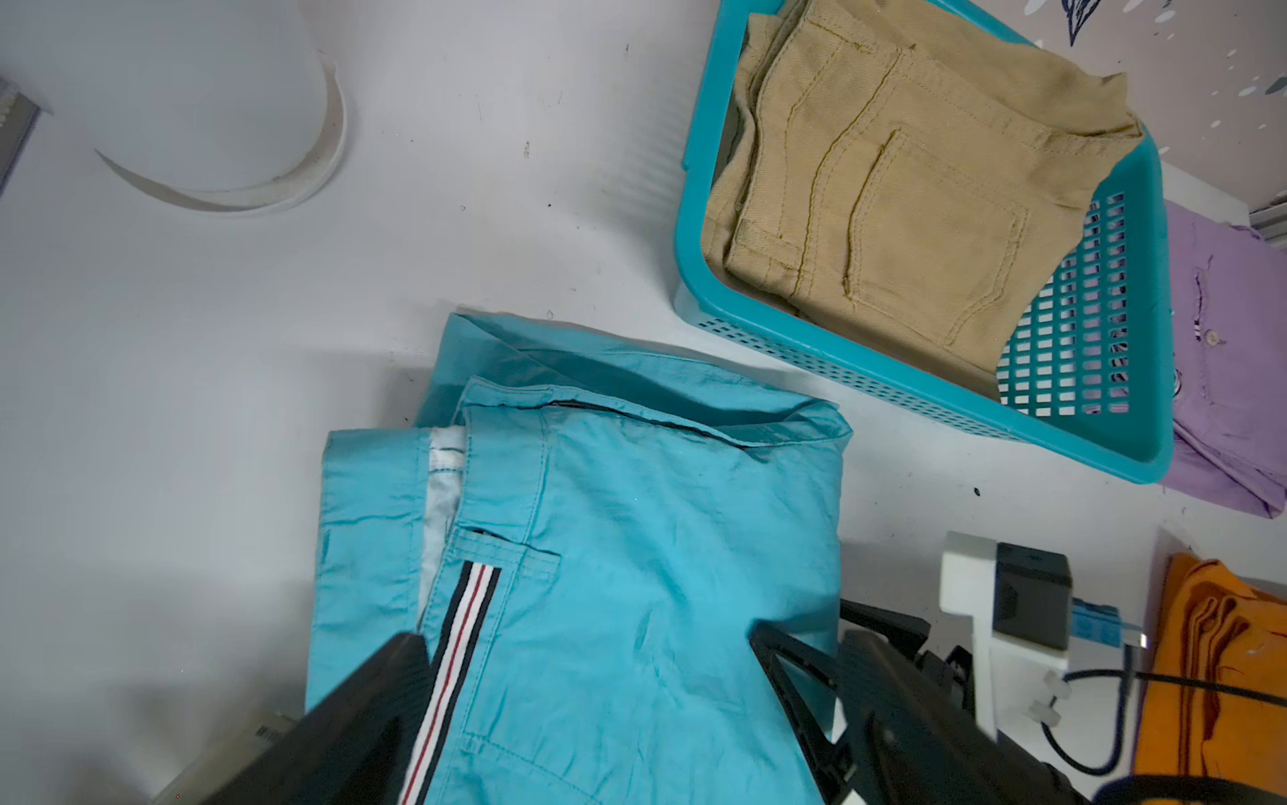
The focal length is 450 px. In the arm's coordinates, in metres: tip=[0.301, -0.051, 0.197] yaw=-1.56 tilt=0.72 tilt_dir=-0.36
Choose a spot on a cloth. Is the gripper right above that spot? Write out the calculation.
Cloth: at (641, 532)
Spot straight below the gripper: (553, 557)
Gap right in the picture ≈ 0.047 m
Gap up in the picture ≈ 0.009 m
Picture right, in the arm's axes = (cos(yaw), sin(yaw)) = (cos(-1.56), sin(-1.56)) = (0.011, -1.000)
Picture up, in the arm's axes = (-sin(yaw), cos(yaw)) = (1.000, 0.011)
Move = gap right × picture right + gap up × picture up = 0.047 × (0.011, -1.000) + 0.009 × (1.000, 0.011) = (0.010, -0.047) m
New position = tip + move = (0.301, -0.051) + (0.010, -0.047) = (0.311, -0.098) m
Distance to move = √(0.010² + (-0.047)²) = 0.048 m
Lined up (within 0.02 m)? 0.048 ≥ 0.02, so no
